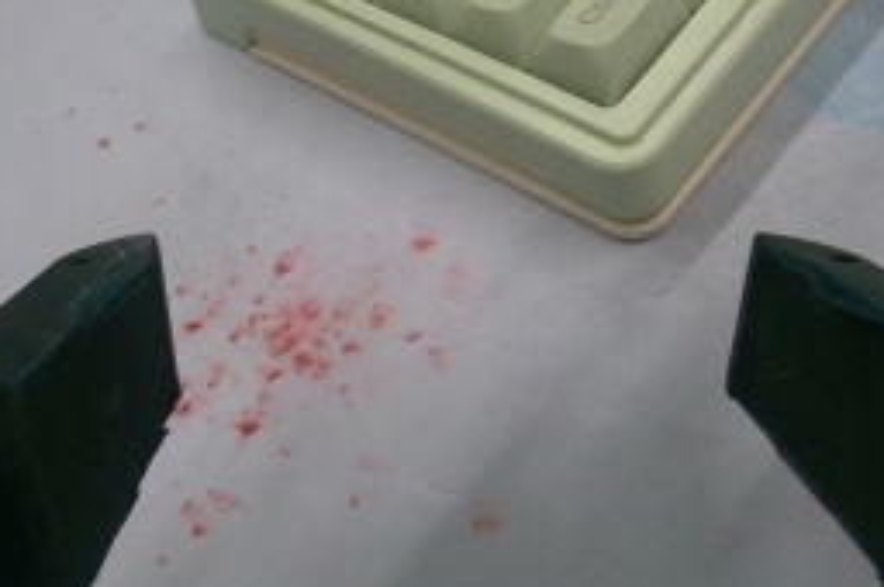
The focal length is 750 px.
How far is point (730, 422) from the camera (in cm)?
11.5
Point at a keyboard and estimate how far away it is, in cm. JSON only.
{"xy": [574, 43], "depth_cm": 12.2}
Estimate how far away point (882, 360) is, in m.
0.077
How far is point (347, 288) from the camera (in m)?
0.154
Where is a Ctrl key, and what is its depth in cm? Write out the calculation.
Pixel: (619, 22)
Opposite edges: (574, 4), (647, 67)
Size in the image = √((647 - 574)² + (67 - 4)²) = 96 px
Actual size ≈ 1.6 cm
Depth = focal length · actual size / size in the image = 750 · 1.6 / 96 = 12.5 cm
